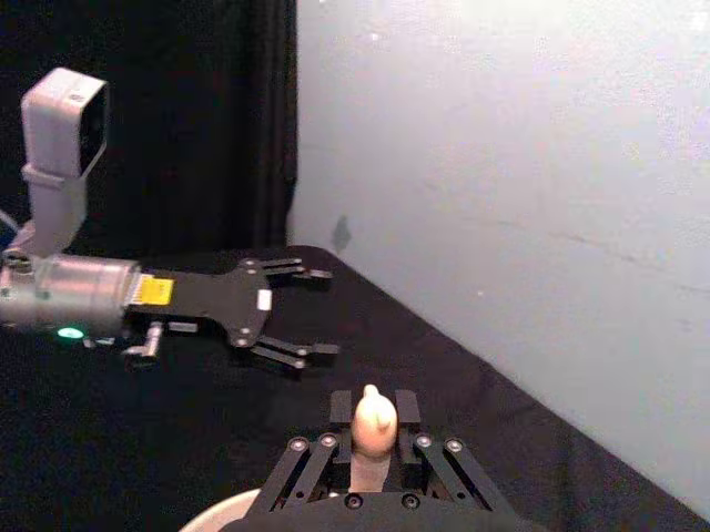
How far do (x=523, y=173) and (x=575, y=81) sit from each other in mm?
97

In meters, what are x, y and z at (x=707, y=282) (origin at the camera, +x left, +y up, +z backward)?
(-0.269, -0.012, -0.328)

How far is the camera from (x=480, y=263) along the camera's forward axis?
520 mm

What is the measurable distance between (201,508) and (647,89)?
1.533 ft

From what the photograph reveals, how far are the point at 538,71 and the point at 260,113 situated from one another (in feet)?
1.95

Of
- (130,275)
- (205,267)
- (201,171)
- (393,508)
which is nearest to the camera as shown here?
(393,508)

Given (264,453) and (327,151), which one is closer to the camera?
(264,453)

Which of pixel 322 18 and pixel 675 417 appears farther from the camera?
pixel 322 18

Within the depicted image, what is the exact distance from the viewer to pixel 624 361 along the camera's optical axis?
0.39 metres

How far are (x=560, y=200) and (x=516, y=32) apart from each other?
179mm

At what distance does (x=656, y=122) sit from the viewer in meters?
0.34

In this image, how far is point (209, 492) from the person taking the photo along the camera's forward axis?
320 millimetres

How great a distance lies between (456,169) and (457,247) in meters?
0.10

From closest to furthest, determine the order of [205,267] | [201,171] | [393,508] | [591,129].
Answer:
1. [393,508]
2. [591,129]
3. [205,267]
4. [201,171]

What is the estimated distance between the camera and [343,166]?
0.77m

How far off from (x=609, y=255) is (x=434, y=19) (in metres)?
0.36

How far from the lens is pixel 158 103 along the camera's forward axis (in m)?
0.83

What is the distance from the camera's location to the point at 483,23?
0.48 metres

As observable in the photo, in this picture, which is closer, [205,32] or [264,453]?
[264,453]

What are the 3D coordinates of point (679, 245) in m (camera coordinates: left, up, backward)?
(-0.257, 0.016, -0.341)

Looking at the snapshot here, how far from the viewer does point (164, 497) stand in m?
0.31

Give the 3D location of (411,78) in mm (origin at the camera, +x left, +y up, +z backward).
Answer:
(-79, 254, -587)

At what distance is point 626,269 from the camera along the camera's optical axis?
377 millimetres
